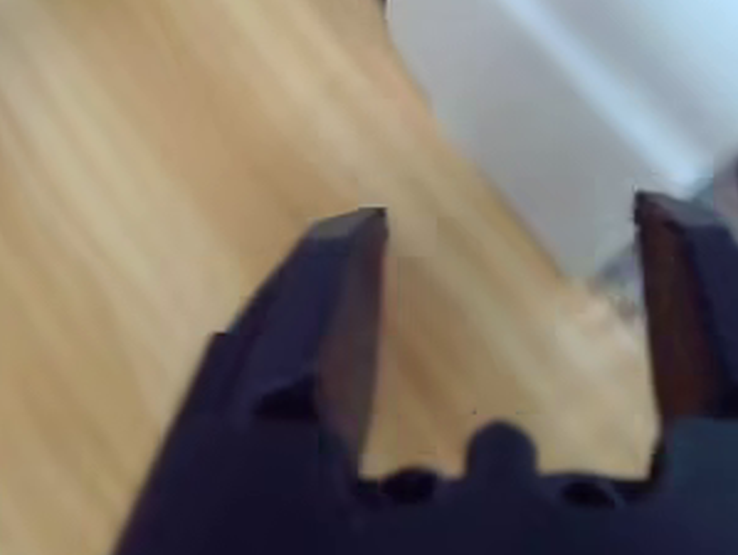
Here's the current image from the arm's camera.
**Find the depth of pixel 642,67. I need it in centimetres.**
21.9 cm

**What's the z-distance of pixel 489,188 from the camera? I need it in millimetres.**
382 mm

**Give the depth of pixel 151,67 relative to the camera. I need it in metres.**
0.395 m

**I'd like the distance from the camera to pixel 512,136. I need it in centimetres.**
32.4 cm

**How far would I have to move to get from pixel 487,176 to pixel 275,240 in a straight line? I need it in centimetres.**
11.2 cm

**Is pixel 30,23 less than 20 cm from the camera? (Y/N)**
N

